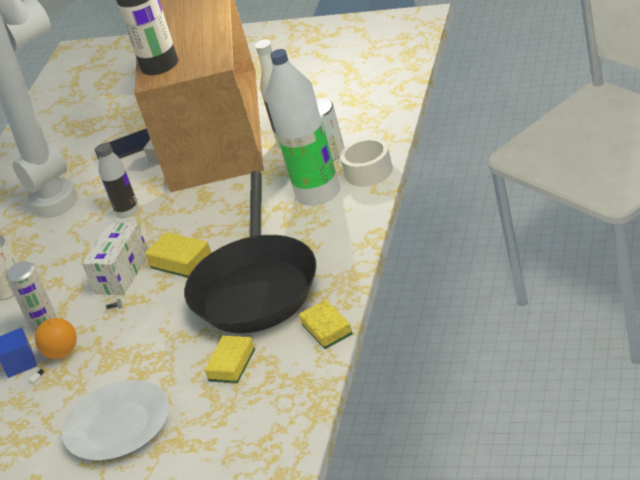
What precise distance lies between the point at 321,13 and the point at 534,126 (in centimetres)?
109.7

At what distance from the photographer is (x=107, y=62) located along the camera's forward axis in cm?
347.7

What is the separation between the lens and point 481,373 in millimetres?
3746

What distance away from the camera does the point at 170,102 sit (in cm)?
286.3

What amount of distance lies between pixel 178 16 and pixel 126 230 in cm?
52.0

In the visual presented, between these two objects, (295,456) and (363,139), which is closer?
(295,456)

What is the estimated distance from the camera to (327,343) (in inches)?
98.32

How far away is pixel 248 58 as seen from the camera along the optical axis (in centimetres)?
325.0

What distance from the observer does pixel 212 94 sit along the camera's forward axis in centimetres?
286.0

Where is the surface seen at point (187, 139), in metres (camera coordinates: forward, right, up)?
(2.915, -0.257, 0.195)

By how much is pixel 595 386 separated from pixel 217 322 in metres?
1.371

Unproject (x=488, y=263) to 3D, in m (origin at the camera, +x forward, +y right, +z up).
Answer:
(4.080, 0.457, -0.064)

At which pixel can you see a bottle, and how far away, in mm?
(116, 182), 2900 mm

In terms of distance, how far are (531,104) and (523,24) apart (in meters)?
0.493

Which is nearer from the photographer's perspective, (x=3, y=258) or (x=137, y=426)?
(x=137, y=426)

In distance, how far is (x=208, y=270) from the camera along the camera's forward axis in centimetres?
270.5

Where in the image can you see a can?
(30, 294)

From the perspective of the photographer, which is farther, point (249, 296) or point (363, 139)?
point (363, 139)

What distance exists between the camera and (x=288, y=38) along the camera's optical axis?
336.9 cm
